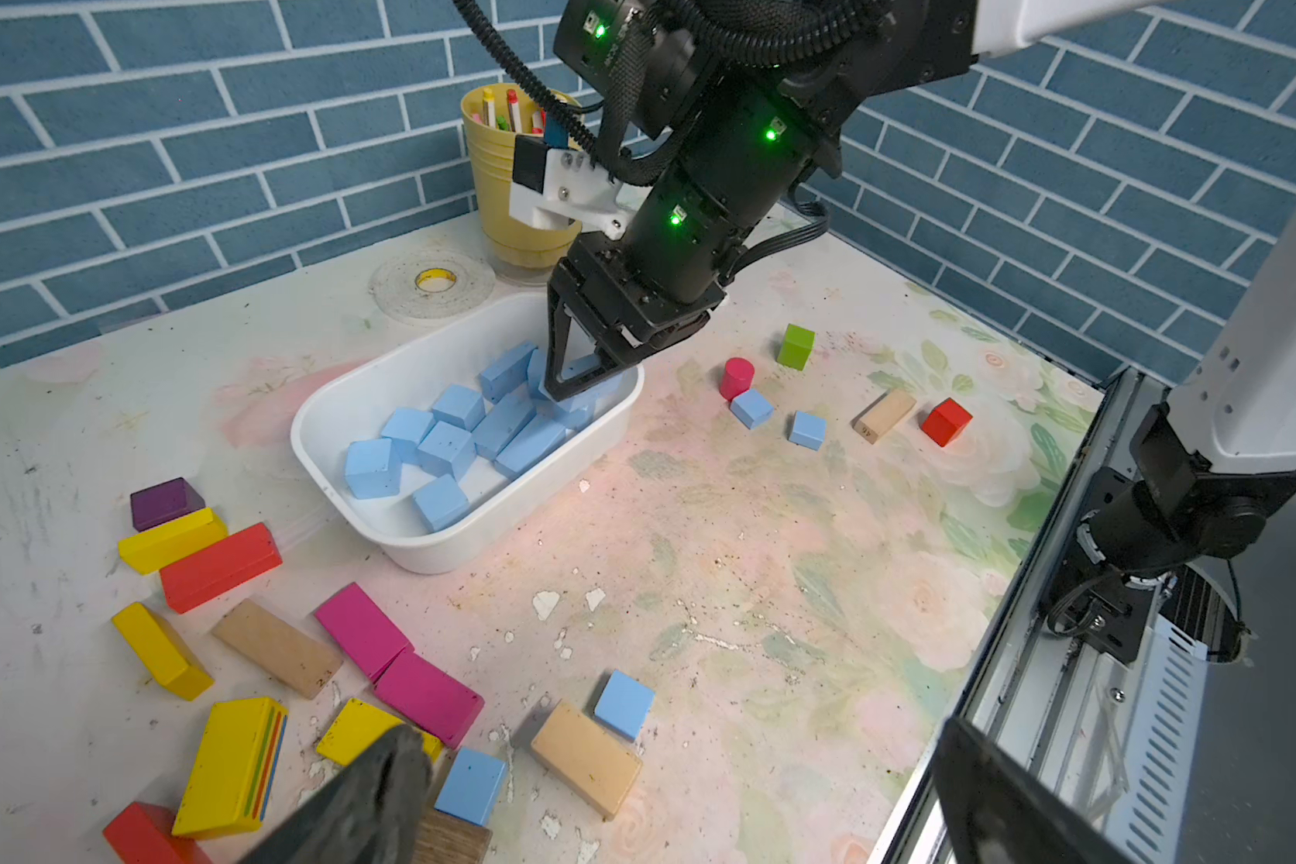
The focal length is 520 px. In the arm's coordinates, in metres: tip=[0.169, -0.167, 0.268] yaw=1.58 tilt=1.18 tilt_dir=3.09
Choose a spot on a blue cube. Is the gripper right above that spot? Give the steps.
Blue cube: at (370, 471)
Spot straight below the gripper: (609, 850)
Error right in the image ≈ -0.188 m
Error up in the image ≈ 0.202 m
Image right, in the arm's axes = (cos(yaw), sin(yaw)) = (cos(1.58), sin(1.58)) = (-0.009, 1.000)
Image up, in the arm's axes = (-sin(yaw), cos(yaw)) = (-1.000, -0.009)
Move = error right × image right + error up × image up = -0.188 × (-0.009, 1.000) + 0.202 × (-1.000, -0.009) = (-0.200, -0.190) m
New position = tip + move = (0.169, -0.167) + (-0.200, -0.190) = (-0.031, -0.357) m
Length of the move = √((-0.200)² + (-0.190)²) = 0.276 m
Lined up (within 0.02 m)? 0.276 ≥ 0.02, so no
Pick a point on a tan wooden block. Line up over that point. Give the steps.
Tan wooden block: at (577, 749)
Spot straight below the gripper: (609, 850)
Error right in the image ≈ -0.022 m
Error up in the image ≈ 0.041 m
Image right, in the arm's axes = (cos(yaw), sin(yaw)) = (cos(1.58), sin(1.58)) = (-0.009, 1.000)
Image up, in the arm's axes = (-sin(yaw), cos(yaw)) = (-1.000, -0.009)
Move = error right × image right + error up × image up = -0.022 × (-0.009, 1.000) + 0.041 × (-1.000, -0.009) = (-0.041, -0.022) m
New position = tip + move = (0.169, -0.167) + (-0.041, -0.022) = (0.128, -0.189) m
Length of the move = √((-0.041)² + (-0.022)²) = 0.047 m
Lined up already (within 0.02 m)? 0.047 ≥ 0.02, so no
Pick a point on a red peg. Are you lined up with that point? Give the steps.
Red peg: at (737, 368)
Spot straight below the gripper: (609, 850)
Error right in the image ≈ 0.094 m
Error up in the image ≈ 0.345 m
Image right, in the arm's axes = (cos(yaw), sin(yaw)) = (cos(1.58), sin(1.58)) = (-0.009, 1.000)
Image up, in the arm's axes = (-sin(yaw), cos(yaw)) = (-1.000, -0.009)
Move = error right × image right + error up × image up = 0.094 × (-0.009, 1.000) + 0.345 × (-1.000, -0.009) = (-0.346, 0.091) m
New position = tip + move = (0.169, -0.167) + (-0.346, 0.091) = (-0.177, -0.076) m
Length of the move = √((-0.346)² + 0.091²) = 0.358 m
Lined up (within 0.02 m)? 0.358 ≥ 0.02, so no
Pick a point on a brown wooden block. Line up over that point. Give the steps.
Brown wooden block: at (303, 662)
Spot straight below the gripper: (609, 850)
Error right in the image ≈ -0.193 m
Error up in the image ≈ 0.085 m
Image right, in the arm's axes = (cos(yaw), sin(yaw)) = (cos(1.58), sin(1.58)) = (-0.009, 1.000)
Image up, in the arm's axes = (-sin(yaw), cos(yaw)) = (-1.000, -0.009)
Move = error right × image right + error up × image up = -0.193 × (-0.009, 1.000) + 0.085 × (-1.000, -0.009) = (-0.083, -0.194) m
New position = tip + move = (0.169, -0.167) + (-0.083, -0.194) = (0.086, -0.361) m
Length of the move = √((-0.083)² + (-0.194)²) = 0.211 m
Lined up already (within 0.02 m)? 0.211 ≥ 0.02, so no
